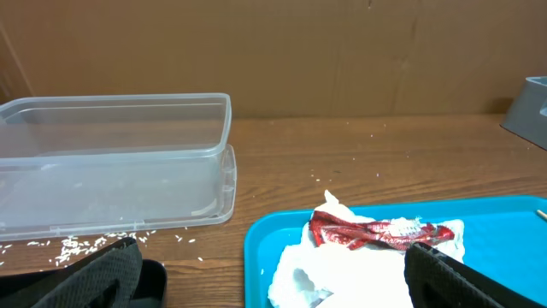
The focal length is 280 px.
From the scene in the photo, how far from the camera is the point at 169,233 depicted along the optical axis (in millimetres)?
323

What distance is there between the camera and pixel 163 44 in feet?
1.721

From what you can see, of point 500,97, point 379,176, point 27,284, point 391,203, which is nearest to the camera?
point 27,284

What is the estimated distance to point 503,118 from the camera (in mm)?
644

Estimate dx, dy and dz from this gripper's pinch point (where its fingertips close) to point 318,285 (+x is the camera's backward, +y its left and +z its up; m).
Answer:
(-0.141, -0.038, -0.078)

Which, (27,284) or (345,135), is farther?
(345,135)

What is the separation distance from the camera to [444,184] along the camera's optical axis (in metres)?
0.416

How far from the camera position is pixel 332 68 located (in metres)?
0.577

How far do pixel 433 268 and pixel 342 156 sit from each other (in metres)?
0.410

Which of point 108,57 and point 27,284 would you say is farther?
point 108,57

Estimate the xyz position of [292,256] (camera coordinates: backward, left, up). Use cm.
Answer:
(-27.6, -1.8, -10.1)

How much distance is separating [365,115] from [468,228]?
356mm

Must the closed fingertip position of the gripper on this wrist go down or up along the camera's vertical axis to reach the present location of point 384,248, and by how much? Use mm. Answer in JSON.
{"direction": "down", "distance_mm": 60}

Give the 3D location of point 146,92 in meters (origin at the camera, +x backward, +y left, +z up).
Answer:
(-0.572, 0.266, 0.129)

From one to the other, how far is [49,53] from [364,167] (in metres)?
0.610

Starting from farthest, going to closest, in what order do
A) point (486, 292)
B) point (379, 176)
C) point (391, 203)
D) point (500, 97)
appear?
point (500, 97)
point (379, 176)
point (391, 203)
point (486, 292)

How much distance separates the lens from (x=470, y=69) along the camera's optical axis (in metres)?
0.603

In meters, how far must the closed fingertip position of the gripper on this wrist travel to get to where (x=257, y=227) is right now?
0.219

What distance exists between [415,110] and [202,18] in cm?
50.3

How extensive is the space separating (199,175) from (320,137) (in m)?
0.299

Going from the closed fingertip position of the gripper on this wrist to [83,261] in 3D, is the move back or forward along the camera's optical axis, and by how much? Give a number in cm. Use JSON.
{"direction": "back", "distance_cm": 2.3}

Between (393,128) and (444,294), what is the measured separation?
0.555 meters

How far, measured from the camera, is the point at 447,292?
0.074 metres

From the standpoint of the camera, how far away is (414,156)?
19.00 inches

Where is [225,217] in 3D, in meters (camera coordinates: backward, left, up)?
(-0.340, 0.061, -0.077)

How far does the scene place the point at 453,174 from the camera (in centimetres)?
43.7

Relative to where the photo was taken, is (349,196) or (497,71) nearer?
(349,196)
